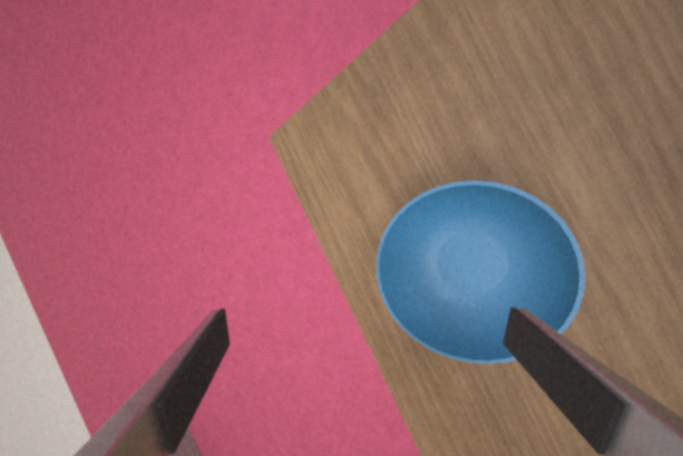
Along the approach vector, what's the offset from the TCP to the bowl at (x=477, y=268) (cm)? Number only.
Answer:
18.8
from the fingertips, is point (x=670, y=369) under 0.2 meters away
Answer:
no
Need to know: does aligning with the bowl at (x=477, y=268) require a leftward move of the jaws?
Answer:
no
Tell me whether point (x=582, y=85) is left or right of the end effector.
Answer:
right
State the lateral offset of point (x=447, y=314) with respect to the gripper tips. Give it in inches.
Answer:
right: 4.1
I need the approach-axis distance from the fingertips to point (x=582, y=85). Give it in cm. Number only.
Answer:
17.9
